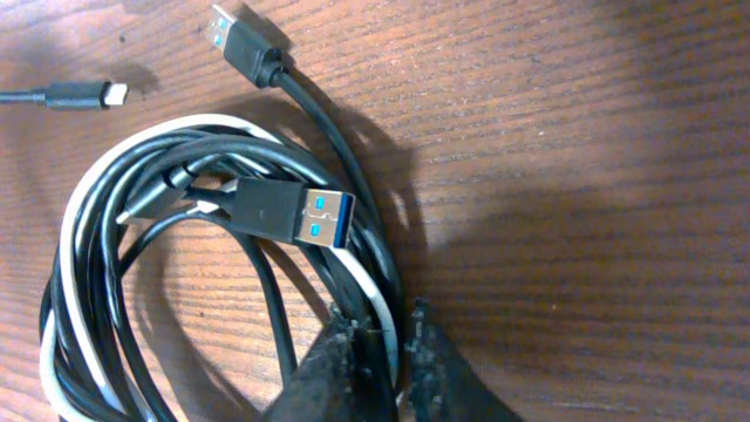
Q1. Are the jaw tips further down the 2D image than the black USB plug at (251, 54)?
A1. yes

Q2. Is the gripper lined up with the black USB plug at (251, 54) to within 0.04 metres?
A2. no

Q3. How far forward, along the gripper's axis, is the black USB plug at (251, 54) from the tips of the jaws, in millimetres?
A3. 56 millimetres

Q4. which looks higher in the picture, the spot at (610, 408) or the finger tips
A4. the finger tips

